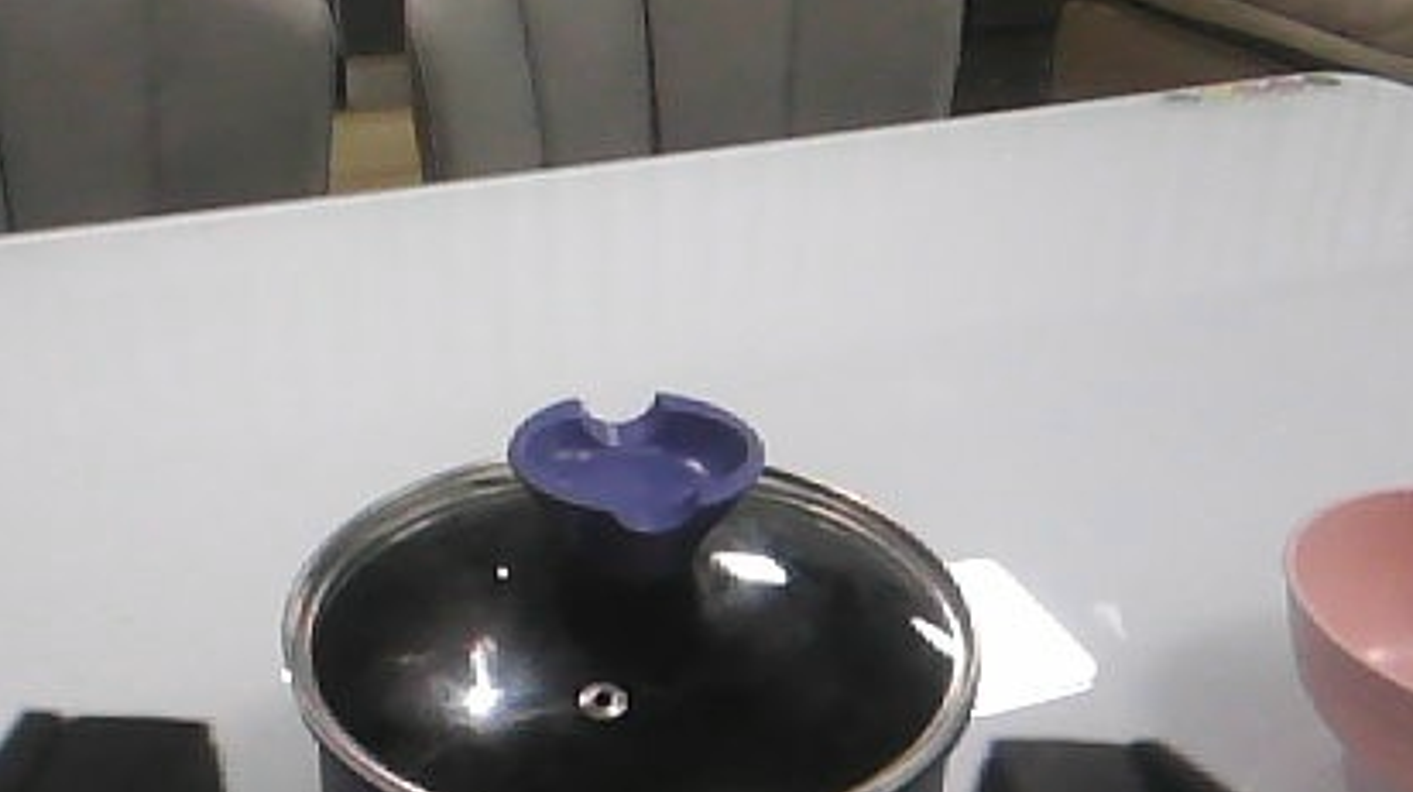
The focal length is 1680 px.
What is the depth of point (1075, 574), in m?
0.597
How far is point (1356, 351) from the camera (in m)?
0.763
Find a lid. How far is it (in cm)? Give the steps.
Position in the image: (543, 670)
Edge pixels: (288, 662), (961, 597)
Size in pixels = sqrt((961 - 288)^2 + (662 - 597)^2) = 676 px
Physical size ≈ 17.1 cm
Distance = focal length * physical size / size in pixels = 1680 * 17.1 / 676 = 42.5 cm
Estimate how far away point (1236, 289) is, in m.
0.823
